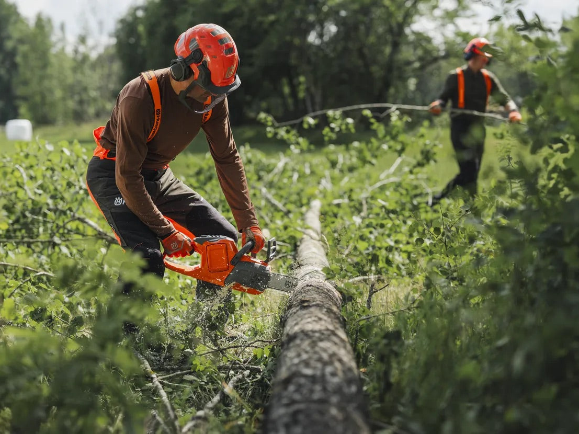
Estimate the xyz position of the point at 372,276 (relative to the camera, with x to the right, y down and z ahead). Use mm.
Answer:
(451, 327, 3020)

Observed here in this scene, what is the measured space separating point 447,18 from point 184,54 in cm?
1911

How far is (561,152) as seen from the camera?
219 cm

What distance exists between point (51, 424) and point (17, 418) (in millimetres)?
344

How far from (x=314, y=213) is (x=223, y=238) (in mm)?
2704

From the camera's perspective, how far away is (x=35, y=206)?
16.3 feet

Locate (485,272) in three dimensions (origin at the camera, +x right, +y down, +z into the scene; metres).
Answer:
(0.90, 0.25, 2.56)

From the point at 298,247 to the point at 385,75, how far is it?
18.7m

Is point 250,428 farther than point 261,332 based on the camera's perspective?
No

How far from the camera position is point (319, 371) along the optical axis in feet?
6.14

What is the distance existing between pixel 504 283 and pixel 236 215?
6.53 feet

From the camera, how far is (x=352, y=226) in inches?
193

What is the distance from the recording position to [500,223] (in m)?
2.59

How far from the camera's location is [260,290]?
3151mm

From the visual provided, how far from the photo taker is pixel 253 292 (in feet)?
10.5

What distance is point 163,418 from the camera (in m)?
2.15

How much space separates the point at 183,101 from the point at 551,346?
88.4 inches

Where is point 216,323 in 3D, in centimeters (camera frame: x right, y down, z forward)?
(-40, 58, 299)

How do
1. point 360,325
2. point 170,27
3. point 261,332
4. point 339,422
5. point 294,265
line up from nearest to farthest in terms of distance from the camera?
point 339,422 < point 360,325 < point 261,332 < point 294,265 < point 170,27

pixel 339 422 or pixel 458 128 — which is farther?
pixel 458 128

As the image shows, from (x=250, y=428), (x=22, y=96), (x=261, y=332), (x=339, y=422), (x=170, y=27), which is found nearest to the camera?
(x=339, y=422)

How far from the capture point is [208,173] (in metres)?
6.13
